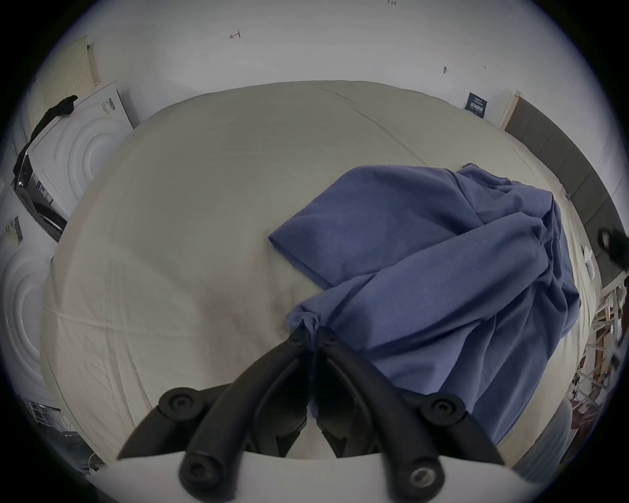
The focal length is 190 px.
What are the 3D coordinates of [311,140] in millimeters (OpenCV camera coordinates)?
(-5, -148, 219)

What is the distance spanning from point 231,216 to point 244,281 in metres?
0.066

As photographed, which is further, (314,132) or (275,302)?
(314,132)

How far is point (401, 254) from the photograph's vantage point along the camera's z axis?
13.4cm

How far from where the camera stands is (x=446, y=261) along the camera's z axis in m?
0.119

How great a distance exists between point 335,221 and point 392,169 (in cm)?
8.2

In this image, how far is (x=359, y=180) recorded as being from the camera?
163 mm

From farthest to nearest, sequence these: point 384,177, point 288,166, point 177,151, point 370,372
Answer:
point 177,151 > point 288,166 > point 384,177 > point 370,372

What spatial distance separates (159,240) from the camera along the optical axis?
0.145 m

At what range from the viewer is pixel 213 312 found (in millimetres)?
115

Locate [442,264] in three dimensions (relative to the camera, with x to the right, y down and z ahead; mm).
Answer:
(96, 9, 118)

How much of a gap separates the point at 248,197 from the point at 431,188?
0.175 meters

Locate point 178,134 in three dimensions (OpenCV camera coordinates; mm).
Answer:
(-296, -256, 277)

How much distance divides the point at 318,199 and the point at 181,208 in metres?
0.146

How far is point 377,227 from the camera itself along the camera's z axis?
14.5 centimetres

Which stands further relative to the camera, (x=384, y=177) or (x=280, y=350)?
(x=384, y=177)

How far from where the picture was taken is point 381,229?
14.5cm

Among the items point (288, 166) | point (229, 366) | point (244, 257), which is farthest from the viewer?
point (288, 166)

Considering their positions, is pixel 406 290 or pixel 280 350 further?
pixel 406 290

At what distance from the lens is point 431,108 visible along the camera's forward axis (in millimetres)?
389

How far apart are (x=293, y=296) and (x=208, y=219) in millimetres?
110

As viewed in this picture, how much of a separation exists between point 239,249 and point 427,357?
0.518 ft

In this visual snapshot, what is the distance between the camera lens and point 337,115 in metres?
0.273
